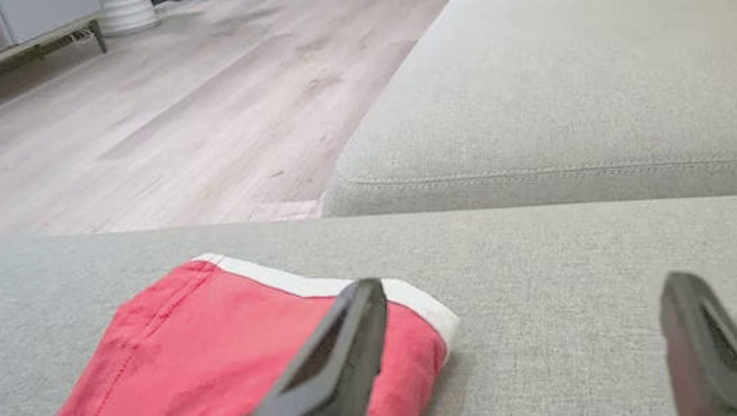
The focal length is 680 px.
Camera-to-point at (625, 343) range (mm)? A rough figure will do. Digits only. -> 320
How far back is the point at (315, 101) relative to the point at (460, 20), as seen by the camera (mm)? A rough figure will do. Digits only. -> 974
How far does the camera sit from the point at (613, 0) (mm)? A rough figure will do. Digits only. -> 1032
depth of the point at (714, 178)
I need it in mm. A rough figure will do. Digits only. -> 576
